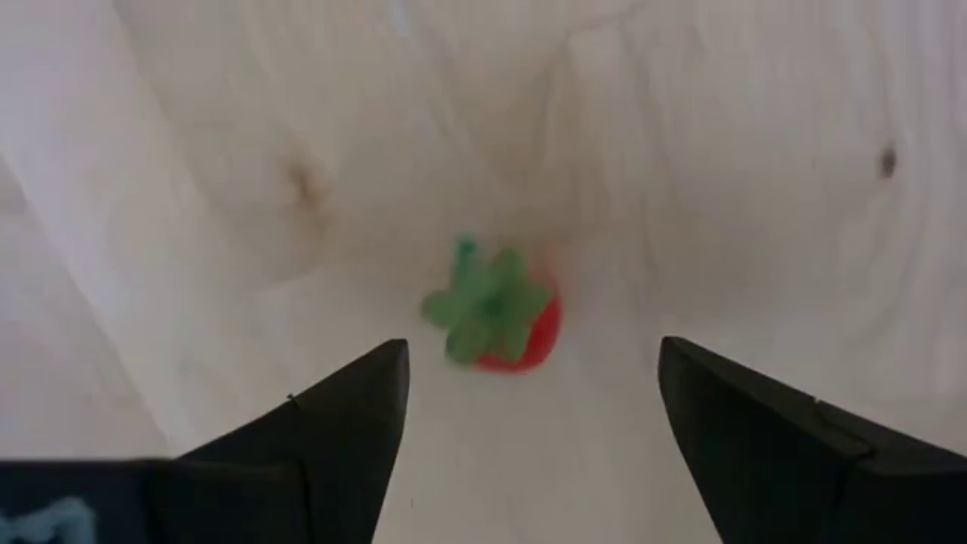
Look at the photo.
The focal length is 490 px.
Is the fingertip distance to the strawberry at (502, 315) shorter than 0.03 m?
yes
